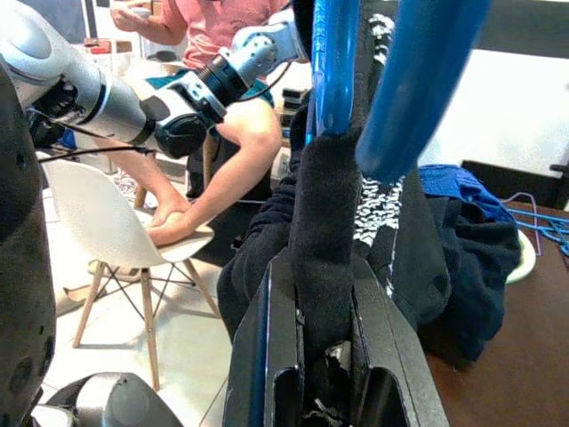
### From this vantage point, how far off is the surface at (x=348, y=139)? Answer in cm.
Approximately 6.8 cm.

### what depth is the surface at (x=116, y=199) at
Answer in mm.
Maybe 882 mm.

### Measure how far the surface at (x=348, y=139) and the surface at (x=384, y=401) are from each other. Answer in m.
Looks like 0.048 m.

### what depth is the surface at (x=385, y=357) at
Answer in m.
Somewhere near 0.065 m.

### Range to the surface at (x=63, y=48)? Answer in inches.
The camera is 11.7 in from the surface at (x=63, y=48).

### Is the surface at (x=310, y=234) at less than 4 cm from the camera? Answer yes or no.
no

